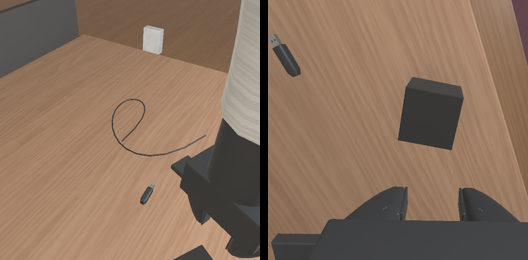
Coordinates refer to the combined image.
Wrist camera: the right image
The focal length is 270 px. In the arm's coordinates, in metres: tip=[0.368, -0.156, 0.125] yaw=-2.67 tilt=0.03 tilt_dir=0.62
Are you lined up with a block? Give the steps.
Block: at (430, 112)
Spot straight below the gripper: (438, 128)
Error right in the image ~ -0.008 m
Error up in the image ~ 0.015 m
Image right, in the arm's axes = (cos(yaw), sin(yaw)) = (cos(-2.67), sin(-2.67)) = (-0.891, -0.454)
Image up, in the arm's axes = (-sin(yaw), cos(yaw)) = (0.454, -0.891)
Move = error right * image right + error up * image up = -0.008 * (-0.891, -0.454) + 0.015 * (0.454, -0.891) = (0.014, -0.010) m
Target = tip + move = (0.368, -0.156) + (0.014, -0.010) = (0.382, -0.166) m
Distance to move = sqrt(0.014**2 + (-0.010)**2) = 0.017 m
Lined up (within 0.02 m)? 0.017 < 0.02, so yes
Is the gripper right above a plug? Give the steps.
Plug: at (285, 55)
Spot straight below the gripper: (438, 128)
Error right in the image ~ -0.169 m
Error up in the image ~ 0.060 m
Image right, in the arm's axes = (cos(yaw), sin(yaw)) = (cos(-2.67), sin(-2.67)) = (-0.891, -0.454)
Image up, in the arm's axes = (-sin(yaw), cos(yaw)) = (0.454, -0.891)
Move = error right * image right + error up * image up = -0.169 * (-0.891, -0.454) + 0.060 * (0.454, -0.891) = (0.178, 0.023) m
Target = tip + move = (0.368, -0.156) + (0.178, 0.023) = (0.546, -0.133) m
Distance to move = sqrt(0.178**2 + 0.023**2) = 0.179 m
Lined up (within 0.02 m)? 0.179 >= 0.02, so no
